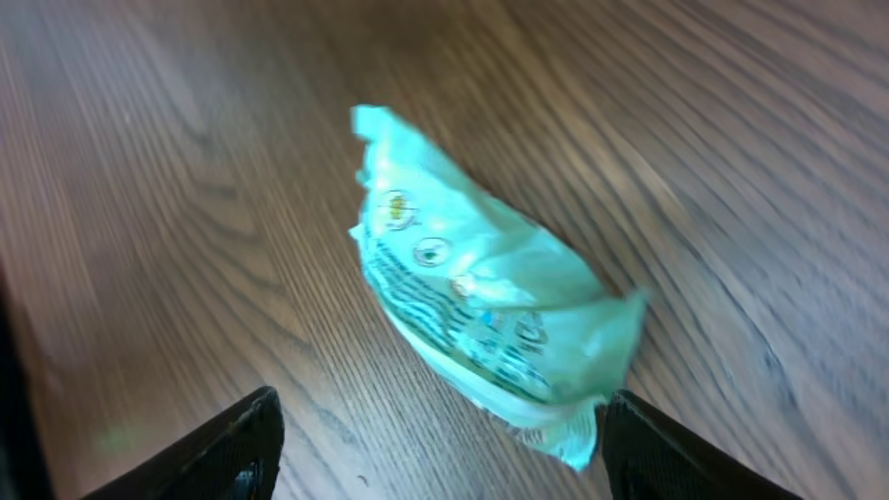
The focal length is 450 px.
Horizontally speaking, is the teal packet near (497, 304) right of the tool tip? yes
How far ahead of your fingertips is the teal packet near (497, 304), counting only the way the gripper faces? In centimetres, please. 5
